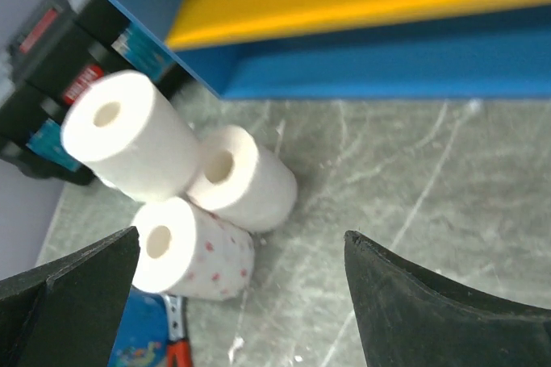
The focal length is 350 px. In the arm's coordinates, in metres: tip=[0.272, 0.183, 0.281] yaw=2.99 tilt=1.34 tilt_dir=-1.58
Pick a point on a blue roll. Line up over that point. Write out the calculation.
Blue roll: pixel (138, 354)
Spot straight below the gripper: (389, 303)
Gap right in the picture: about -0.295 m
Gap up in the picture: about -0.047 m
Picture right, in the arm's axes = (cos(yaw), sin(yaw)) = (cos(2.99), sin(2.99)) = (-0.989, 0.151)
Picture up, in the arm's axes = (-sin(yaw), cos(yaw)) = (-0.151, -0.989)
Move = gap right * picture right + gap up * picture up = -0.295 * (-0.989, 0.151) + (-0.047) * (-0.151, -0.989) = (0.299, 0.002) m
Target = tip + move = (0.272, 0.183) + (0.299, 0.002) = (0.571, 0.185) m
Length of the move = sqrt(0.299^2 + 0.002^2) = 0.299 m
Lined up before moving (within 0.02 m)? 0.299 >= 0.02, so no
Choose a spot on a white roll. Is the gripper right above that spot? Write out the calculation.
White roll: pixel (128, 137)
Spot straight below the gripper: (389, 303)
Gap right in the picture: about -0.163 m
Gap up in the picture: about 0.137 m
Picture right, in the arm's axes = (cos(yaw), sin(yaw)) = (cos(2.99), sin(2.99)) = (-0.989, 0.151)
Picture up, in the arm's axes = (-sin(yaw), cos(yaw)) = (-0.151, -0.989)
Move = gap right * picture right + gap up * picture up = -0.163 * (-0.989, 0.151) + 0.137 * (-0.151, -0.989) = (0.141, -0.160) m
Target = tip + move = (0.272, 0.183) + (0.141, -0.160) = (0.413, 0.023) m
Length of the move = sqrt(0.141^2 + (-0.160)^2) = 0.213 m
Lined up (within 0.02 m)? 0.213 >= 0.02, so no
